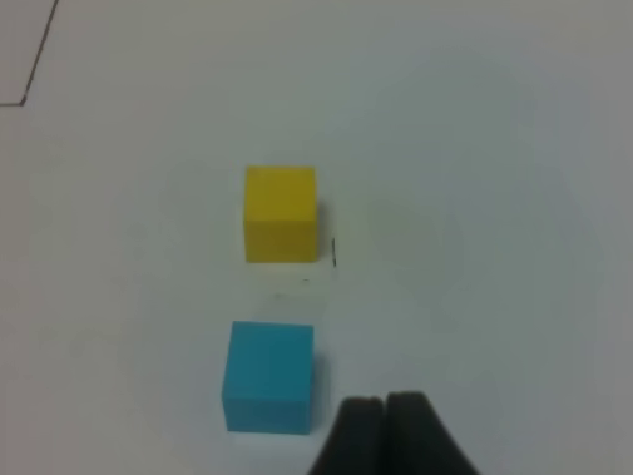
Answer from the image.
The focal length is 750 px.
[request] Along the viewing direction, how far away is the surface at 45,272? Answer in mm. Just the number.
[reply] 432
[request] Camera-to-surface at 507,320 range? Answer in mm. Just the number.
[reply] 416
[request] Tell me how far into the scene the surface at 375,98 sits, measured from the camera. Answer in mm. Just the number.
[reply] 531
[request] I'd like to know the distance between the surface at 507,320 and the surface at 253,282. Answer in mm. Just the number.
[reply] 144
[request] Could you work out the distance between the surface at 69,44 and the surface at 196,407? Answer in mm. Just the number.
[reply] 309
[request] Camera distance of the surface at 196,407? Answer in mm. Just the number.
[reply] 381
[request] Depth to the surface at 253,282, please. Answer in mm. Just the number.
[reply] 430
